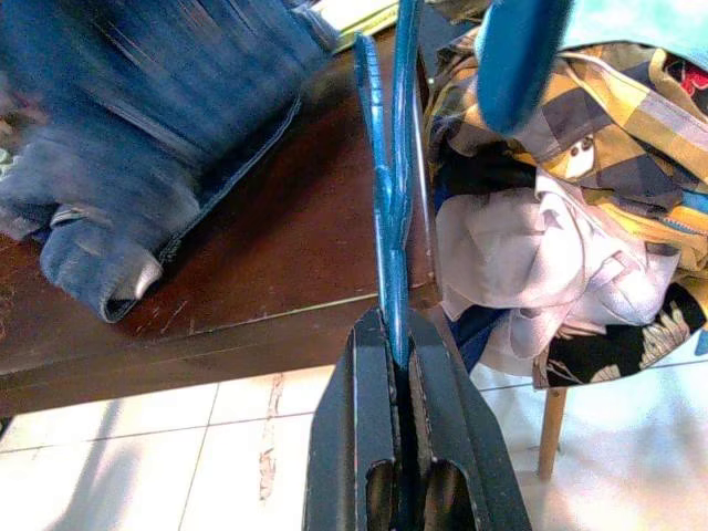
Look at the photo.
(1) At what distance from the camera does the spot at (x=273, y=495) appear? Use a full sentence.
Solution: The range from the camera to the spot at (x=273, y=495) is 90 cm.
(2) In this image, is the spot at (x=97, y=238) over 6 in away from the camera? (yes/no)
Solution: yes
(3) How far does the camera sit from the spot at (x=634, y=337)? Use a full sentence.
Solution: In camera coordinates, the spot at (x=634, y=337) has a depth of 37 cm.
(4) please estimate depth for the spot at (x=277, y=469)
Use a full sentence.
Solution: From where the picture was taken, the spot at (x=277, y=469) is about 93 cm away.
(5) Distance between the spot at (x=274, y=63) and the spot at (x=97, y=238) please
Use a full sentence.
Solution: Taking depth into account, the spot at (x=274, y=63) and the spot at (x=97, y=238) are 16 cm apart.
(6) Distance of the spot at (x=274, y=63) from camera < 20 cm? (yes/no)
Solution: no
